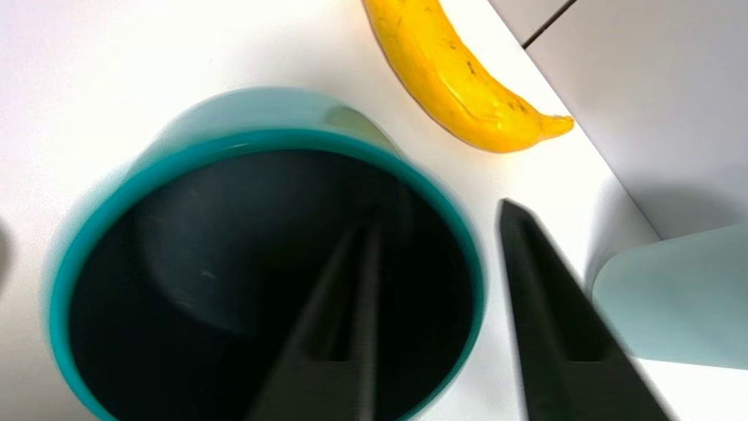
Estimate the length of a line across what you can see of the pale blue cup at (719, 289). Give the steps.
Physical span ≈ 6.9 cm
Edge pixels: (719, 228), (719, 366)
Apparent span = 366 - 228 = 138 px
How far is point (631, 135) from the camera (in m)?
0.30
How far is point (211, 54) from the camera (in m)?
0.26
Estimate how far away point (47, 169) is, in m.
0.21
